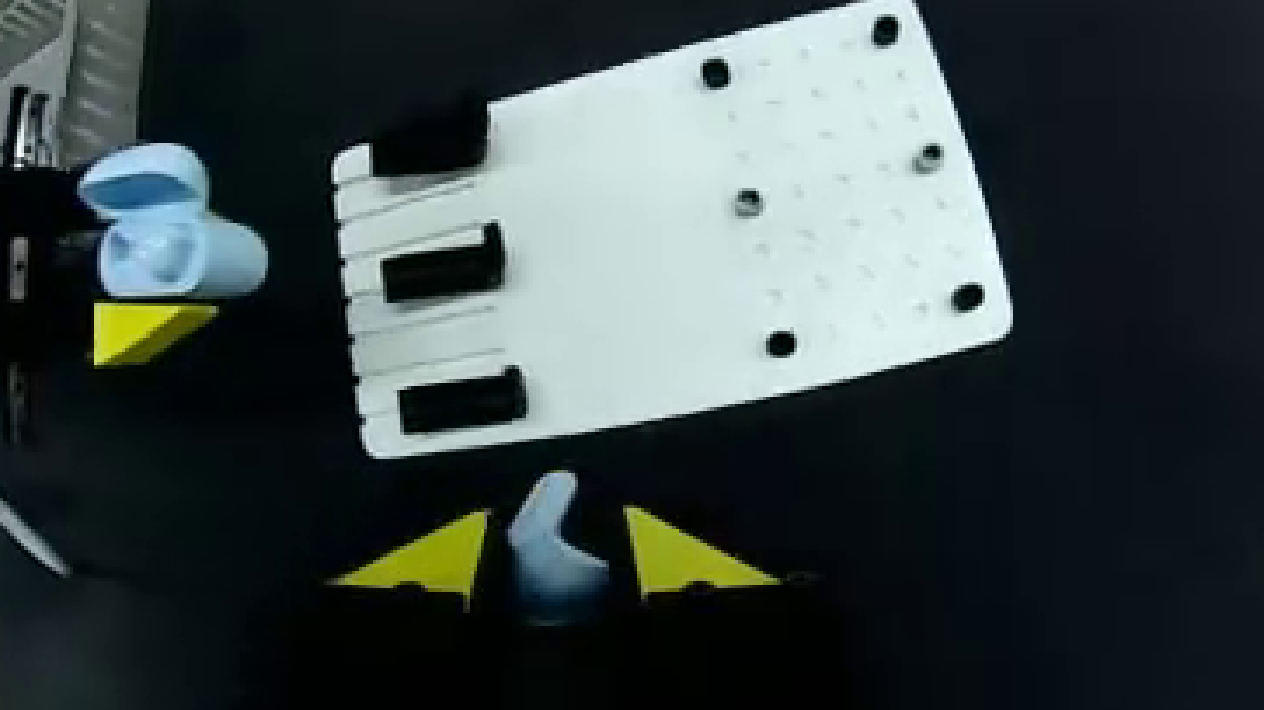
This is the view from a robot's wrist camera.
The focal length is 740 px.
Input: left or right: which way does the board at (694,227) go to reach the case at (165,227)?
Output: left
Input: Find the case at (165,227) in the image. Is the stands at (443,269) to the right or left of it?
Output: right
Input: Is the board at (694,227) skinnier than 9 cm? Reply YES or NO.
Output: NO.
